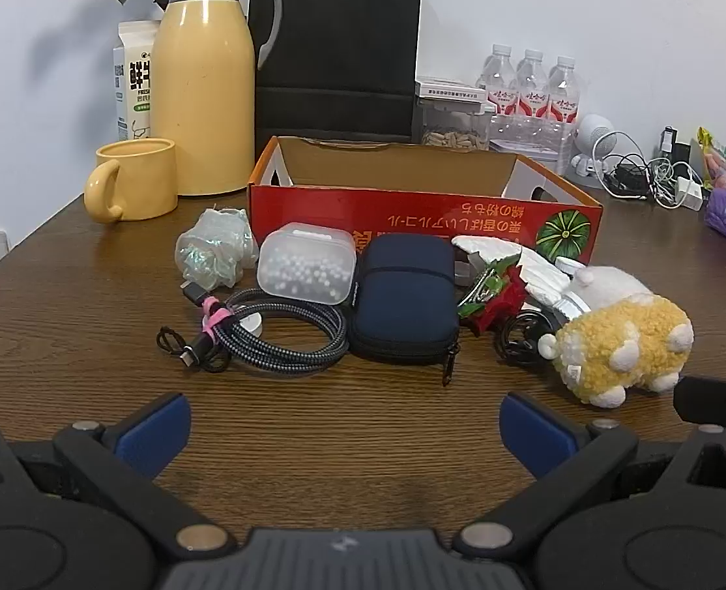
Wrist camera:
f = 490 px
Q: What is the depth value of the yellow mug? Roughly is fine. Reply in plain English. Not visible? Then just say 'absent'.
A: The depth is 479 millimeters.
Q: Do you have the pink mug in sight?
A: No
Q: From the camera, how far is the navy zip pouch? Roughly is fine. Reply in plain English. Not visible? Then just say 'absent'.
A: Somewhere near 320 millimeters.
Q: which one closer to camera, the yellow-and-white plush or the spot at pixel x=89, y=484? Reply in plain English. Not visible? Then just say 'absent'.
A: The spot at pixel x=89, y=484 is closer to the camera.
